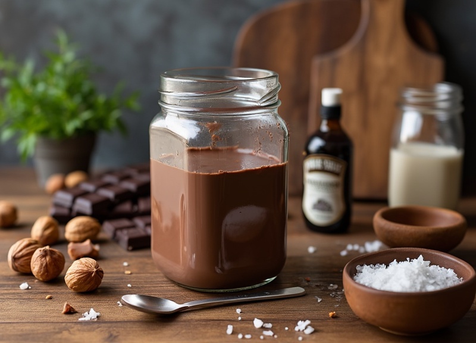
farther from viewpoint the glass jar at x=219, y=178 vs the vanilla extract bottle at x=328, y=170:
the vanilla extract bottle
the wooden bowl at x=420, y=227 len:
7 cm
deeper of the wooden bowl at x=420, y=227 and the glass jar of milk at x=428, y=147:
the glass jar of milk
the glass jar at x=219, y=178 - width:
9 cm
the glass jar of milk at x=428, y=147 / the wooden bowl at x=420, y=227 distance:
15 cm
